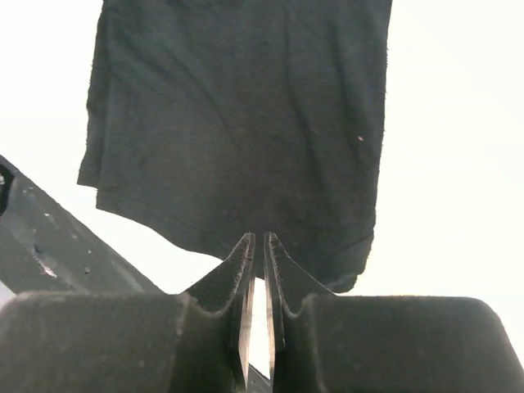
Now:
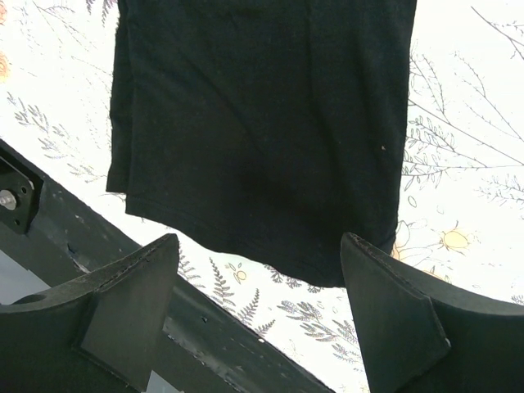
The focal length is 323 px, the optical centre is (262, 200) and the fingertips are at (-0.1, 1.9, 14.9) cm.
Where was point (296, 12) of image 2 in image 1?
[276, 2]
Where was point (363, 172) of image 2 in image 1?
[341, 163]
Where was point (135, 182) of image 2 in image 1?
[106, 175]
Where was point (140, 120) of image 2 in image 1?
[116, 110]
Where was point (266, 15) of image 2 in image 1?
[246, 4]
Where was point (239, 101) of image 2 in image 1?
[216, 91]
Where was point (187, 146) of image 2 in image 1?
[162, 137]
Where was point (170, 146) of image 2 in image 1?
[145, 138]
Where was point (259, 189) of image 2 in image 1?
[234, 184]
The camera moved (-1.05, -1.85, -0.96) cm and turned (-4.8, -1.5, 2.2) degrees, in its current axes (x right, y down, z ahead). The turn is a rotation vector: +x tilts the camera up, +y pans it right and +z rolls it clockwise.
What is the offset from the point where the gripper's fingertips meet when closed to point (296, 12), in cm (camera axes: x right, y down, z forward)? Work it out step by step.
Match in image 1: (276, 2)
Lens distortion: small
With the camera's turn undone = (276, 2) rotated by (4.8, 1.5, -2.2) degrees = (277, -38)
Shift in y = -38 − 12 = -50 px
Pixels from centre = -38 − 200 = -238 px
Depth = (focal length × move down − pixels from centre × move ahead) / shift = (323 × (-1.85) − (-238) × (-0.96)) / (-50) = (-597.55 − 228.48) / (-50) = -826.03 / (-50) = 16.5 cm
Right of the camera = (x − centre x) × depth / focal length = (296 − 262) × 16.5 / 323 = 1.7 cm
Down from the camera = (y − centre y) × depth / focal length = (12 − 200) × 16.5 / 323 = -9.6 cm
From the fingertips = (right, down, depth) − fingertips = (1.7, -9.6, 16.5) − (-0.1, 1.9, 14.9) = (1.8, -11.5, 1.6) cm
Would closing now pinch that exact spot? no
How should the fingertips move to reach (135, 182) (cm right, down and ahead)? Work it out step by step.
Match in image 1: (106, 175)
Lens distortion: small
With the camera's turn undone = (106, 175) rotated by (4.8, 1.5, -2.2) degrees = (114, 154)
Shift in y = 154 − 182 = -28 px
Pixels from centre = 154 − 200 = -46 px
Depth = (focal length × move down − pixels from centre × move ahead) / shift = (323 × (-1.85) − (-46) × (-0.96)) / (-28) = (-597.55 − 44.16) / (-28) = -641.71 / (-28) = 22.9 cm
Right of the camera = (x − centre x) × depth / focal length = (135 − 262) × 22.9 / 323 = -9.0 cm
Down from the camera = (y − centre y) × depth / focal length = (182 − 200) × 22.9 / 323 = -1.3 cm
From the fingertips = (right, down, depth) − fingertips = (-9.0, -1.3, 22.9) − (-0.1, 1.9, 14.9) = (-8.9, -3.2, 8.0) cm
Would closing now pinch that exact spot? no
